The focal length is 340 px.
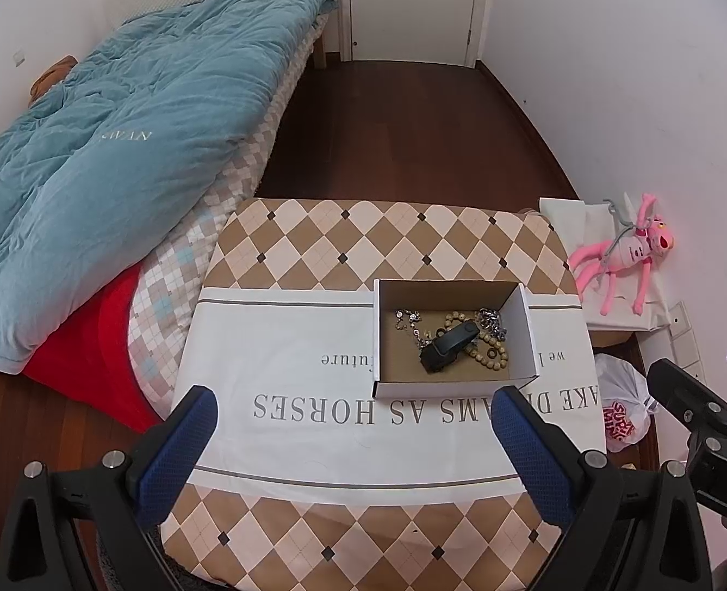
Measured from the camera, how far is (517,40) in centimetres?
125.2

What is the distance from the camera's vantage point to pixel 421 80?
1.693 m

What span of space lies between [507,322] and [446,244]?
0.507 ft

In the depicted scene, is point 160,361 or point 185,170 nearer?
point 160,361

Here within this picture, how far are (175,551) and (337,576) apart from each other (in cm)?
19.5

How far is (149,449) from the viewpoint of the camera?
0.069 m

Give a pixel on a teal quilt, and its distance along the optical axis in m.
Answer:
(105, 166), 0.346 m

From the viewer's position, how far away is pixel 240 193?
0.568 m

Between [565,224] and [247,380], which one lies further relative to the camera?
[565,224]

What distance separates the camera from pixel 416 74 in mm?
1746

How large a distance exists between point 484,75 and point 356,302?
215.5 cm

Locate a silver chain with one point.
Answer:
(407, 321)

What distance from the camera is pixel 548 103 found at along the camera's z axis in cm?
116.1

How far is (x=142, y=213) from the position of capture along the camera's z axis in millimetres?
378

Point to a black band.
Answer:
[448,346]

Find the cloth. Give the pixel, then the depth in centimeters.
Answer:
[296, 357], 40.0 centimeters

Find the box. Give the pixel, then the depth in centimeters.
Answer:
[451,388], 33.1 centimeters

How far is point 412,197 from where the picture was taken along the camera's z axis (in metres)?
1.164

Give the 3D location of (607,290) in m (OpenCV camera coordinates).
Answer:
(0.675, -0.012, 0.746)

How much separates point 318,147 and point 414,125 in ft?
1.546

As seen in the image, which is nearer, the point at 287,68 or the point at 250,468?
the point at 250,468

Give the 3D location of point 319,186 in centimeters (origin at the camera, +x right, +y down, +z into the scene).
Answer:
(-16.2, -40.2, 118.8)
